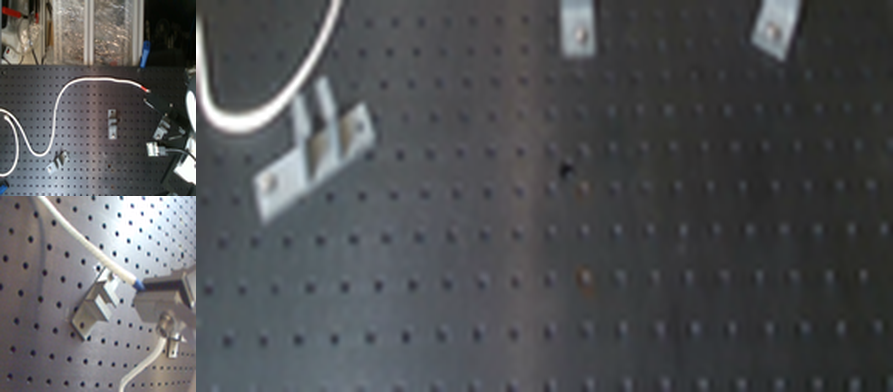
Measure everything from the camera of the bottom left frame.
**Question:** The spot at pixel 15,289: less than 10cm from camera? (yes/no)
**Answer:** no

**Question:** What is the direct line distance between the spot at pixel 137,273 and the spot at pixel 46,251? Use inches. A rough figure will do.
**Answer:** approximately 6in

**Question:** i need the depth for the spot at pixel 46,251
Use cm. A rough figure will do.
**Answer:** approximately 22cm

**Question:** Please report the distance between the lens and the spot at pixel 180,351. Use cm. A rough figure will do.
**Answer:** approximately 38cm

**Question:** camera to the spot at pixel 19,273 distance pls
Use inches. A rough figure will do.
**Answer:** approximately 8in

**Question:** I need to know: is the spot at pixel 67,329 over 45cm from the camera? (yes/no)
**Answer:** no

